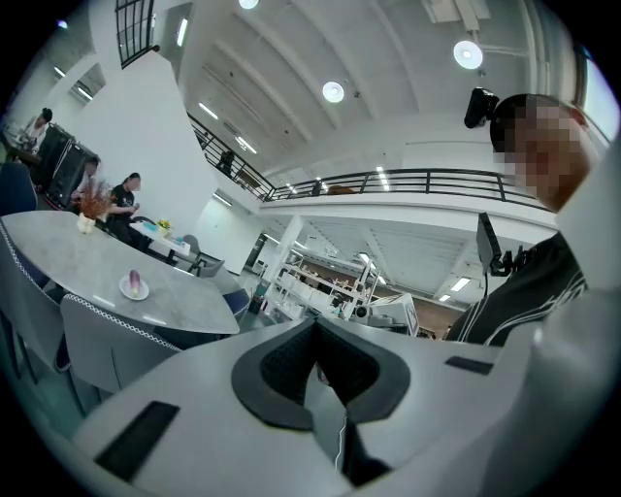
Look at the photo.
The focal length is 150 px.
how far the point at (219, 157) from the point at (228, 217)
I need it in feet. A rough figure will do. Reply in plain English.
Taking depth into account, the point at (219, 157) and the point at (228, 217) are 8 feet apart.
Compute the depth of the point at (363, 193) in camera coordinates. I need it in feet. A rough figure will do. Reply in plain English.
The point at (363, 193) has a depth from the camera of 9 feet.
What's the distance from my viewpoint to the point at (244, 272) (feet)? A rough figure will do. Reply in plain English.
In this image, the depth of the point at (244, 272) is roughly 21 feet.
